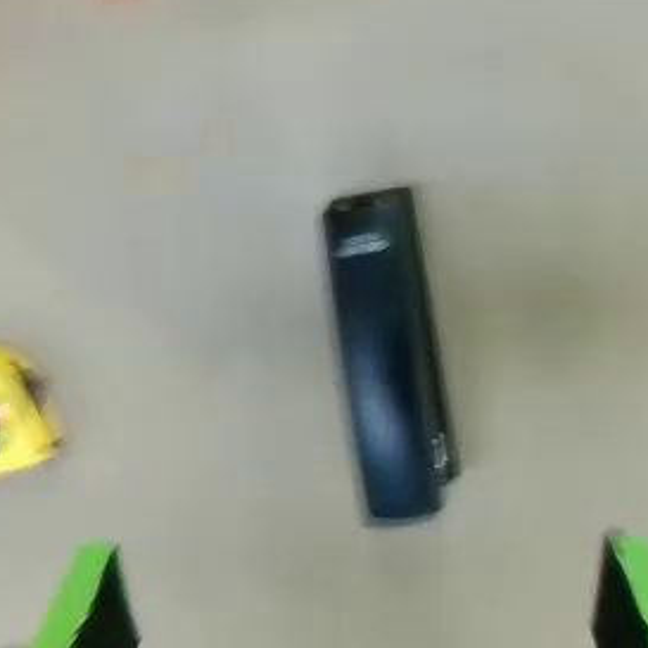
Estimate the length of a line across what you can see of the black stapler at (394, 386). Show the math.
Physical size ≈ 11.6 cm
Edges: (362, 193), (417, 520)
Size in pixels = √((417 - 362)² + (520 - 193)²) = 332 px
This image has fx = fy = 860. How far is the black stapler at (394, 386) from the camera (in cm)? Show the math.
Distance = focal length · physical size / size in pixels = 860 · 11.6 / 332 = 30.0 cm
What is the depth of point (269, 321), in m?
0.344
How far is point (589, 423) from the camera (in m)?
0.332
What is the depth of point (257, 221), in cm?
33.6
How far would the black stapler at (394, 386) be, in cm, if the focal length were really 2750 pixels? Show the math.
Distance = focal length · physical size / size in pixels = 2750 · 11.6 / 332 = 96.1 cm
